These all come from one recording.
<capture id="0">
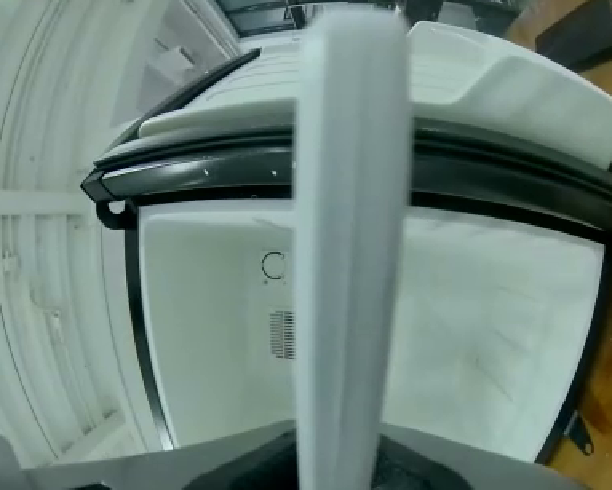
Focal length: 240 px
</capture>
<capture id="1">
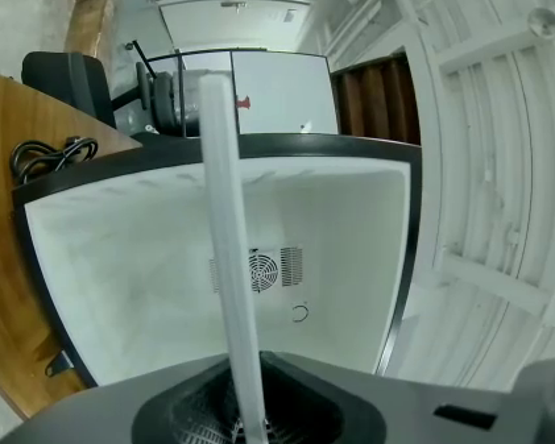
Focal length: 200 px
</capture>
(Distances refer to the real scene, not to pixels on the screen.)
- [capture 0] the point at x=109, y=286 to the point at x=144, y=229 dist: 172.7 cm
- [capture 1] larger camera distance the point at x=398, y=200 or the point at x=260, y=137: The point at x=398, y=200
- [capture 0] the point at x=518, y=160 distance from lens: 10.9 cm
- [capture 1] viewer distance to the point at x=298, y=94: 167.5 cm
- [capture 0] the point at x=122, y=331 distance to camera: 145.3 cm
